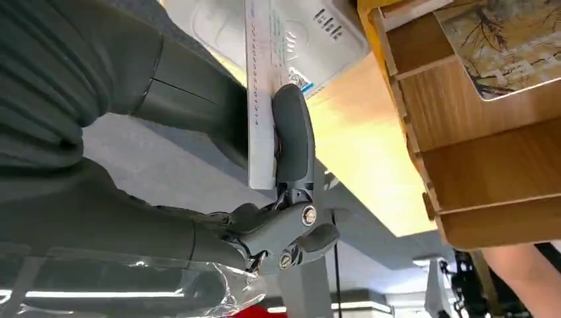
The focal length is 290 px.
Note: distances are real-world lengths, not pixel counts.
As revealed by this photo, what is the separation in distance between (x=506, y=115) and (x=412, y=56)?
94 mm

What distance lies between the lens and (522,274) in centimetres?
54.5

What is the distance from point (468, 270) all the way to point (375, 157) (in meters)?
1.820

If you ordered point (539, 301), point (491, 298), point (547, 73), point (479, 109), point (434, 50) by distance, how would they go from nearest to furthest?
point (547, 73) → point (434, 50) → point (479, 109) → point (539, 301) → point (491, 298)

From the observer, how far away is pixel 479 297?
157.4 cm

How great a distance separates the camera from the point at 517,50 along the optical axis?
117 millimetres

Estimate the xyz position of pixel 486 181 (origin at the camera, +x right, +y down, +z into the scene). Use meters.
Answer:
(0.136, 0.014, 0.188)

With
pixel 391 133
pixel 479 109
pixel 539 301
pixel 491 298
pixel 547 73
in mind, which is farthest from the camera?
pixel 491 298

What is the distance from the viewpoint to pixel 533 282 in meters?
0.543

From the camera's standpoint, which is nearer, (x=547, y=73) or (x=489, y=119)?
(x=547, y=73)

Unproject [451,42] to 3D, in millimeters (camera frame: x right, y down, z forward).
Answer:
(84, -59, 139)

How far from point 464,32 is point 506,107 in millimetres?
84

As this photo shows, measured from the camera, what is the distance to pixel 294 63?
205mm

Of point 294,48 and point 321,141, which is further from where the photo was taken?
point 321,141

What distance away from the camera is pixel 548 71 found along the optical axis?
0.349 ft

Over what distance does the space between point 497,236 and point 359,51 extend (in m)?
0.157

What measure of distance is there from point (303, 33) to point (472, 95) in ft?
0.392

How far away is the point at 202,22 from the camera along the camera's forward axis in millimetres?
180

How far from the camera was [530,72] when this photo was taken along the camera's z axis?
0.361 ft

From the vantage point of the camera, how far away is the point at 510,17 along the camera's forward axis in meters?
0.127

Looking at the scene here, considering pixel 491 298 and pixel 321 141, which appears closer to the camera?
pixel 321 141

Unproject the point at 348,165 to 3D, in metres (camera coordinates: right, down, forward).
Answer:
(0.085, 0.005, 0.362)

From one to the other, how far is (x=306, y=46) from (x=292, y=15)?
0.079 ft
